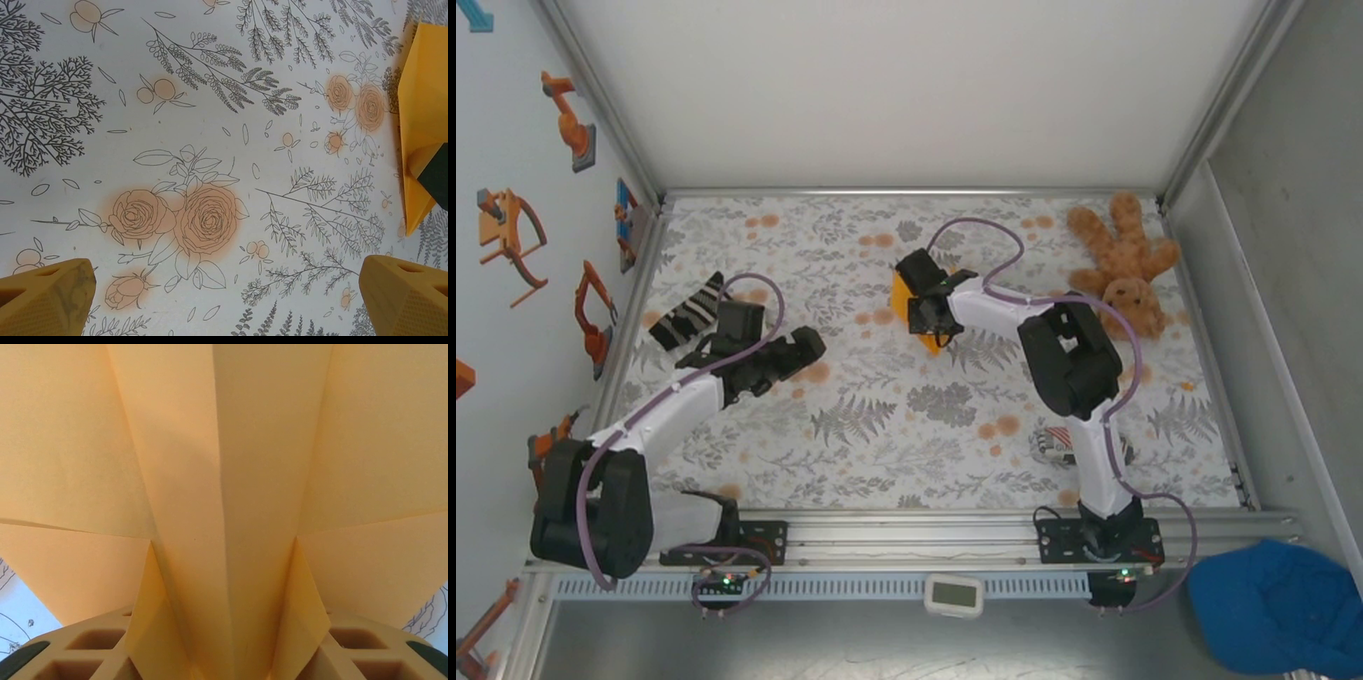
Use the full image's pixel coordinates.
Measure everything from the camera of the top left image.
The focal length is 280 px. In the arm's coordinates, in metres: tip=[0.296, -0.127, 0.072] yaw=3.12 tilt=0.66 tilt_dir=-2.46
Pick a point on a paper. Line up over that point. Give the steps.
Paper: pixel (420, 91)
Going straight down, the gripper lands at: (165, 230)
Gap right in the image ≈ 0.257 m
Gap up in the image ≈ 0.100 m
Image right, in the arm's axes = (cos(yaw), sin(yaw)) = (cos(3.12), sin(3.12)) = (-1.000, 0.022)
Image up, in the arm's axes = (-sin(yaw), cos(yaw)) = (-0.022, -1.000)
Move = gap right * image right + gap up * image up = 0.257 * (-1.000, 0.022) + 0.100 * (-0.022, -1.000) = (-0.259, -0.094) m
New position = tip + move = (0.296, -0.127) + (-0.259, -0.094) = (0.037, -0.221) m
Distance to move = sqrt((-0.259)^2 + (-0.094)^2) = 0.276 m
Already lined up (within 0.02 m)? 0.276 >= 0.02, so no
